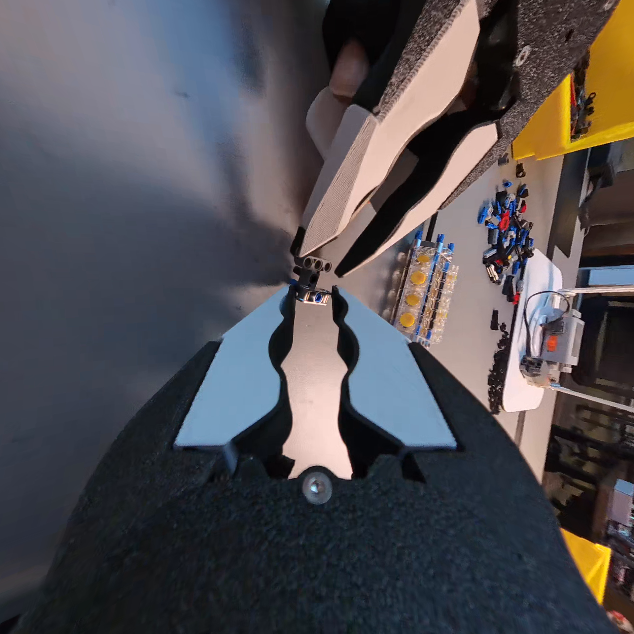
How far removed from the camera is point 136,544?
0.044m

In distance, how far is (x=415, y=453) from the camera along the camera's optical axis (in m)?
0.062

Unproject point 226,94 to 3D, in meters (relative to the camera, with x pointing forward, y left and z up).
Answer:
(0.129, 0.044, 0.108)

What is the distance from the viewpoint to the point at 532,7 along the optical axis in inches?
3.45

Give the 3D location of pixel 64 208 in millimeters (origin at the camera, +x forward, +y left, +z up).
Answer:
(101, 96, 41)

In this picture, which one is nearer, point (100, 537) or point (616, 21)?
point (100, 537)

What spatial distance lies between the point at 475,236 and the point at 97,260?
309 millimetres

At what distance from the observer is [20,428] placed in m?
0.099

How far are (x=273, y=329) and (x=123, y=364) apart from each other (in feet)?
0.233

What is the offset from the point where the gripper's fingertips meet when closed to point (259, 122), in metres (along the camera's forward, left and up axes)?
(-0.013, 0.030, 0.088)

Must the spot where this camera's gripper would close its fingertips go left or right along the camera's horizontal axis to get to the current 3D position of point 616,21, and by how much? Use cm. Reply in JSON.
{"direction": "right", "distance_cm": 40.8}

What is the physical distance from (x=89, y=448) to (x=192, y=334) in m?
0.061

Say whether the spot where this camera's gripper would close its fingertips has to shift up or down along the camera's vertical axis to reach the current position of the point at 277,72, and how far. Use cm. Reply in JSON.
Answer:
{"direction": "up", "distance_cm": 11.6}

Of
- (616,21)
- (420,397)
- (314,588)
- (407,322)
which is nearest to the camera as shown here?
(314,588)

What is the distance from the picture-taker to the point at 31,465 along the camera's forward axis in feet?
0.334

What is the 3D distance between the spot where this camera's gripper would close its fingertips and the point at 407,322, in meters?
0.077

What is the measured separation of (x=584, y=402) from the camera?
3448mm

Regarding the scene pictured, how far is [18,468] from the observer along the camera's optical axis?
3.94 inches

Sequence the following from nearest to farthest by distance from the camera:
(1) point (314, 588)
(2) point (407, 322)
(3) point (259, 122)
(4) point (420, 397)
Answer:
(1) point (314, 588), (4) point (420, 397), (3) point (259, 122), (2) point (407, 322)

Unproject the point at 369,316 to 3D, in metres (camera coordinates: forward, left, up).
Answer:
(0.110, -0.022, 0.000)

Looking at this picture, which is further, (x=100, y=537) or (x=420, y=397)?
(x=420, y=397)

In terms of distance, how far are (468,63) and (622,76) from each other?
0.536 metres

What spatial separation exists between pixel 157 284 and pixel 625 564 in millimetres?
2063

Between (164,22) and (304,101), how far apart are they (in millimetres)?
70

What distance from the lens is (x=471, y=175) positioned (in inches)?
5.50

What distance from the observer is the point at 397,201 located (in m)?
0.140

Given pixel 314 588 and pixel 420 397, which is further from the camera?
pixel 420 397
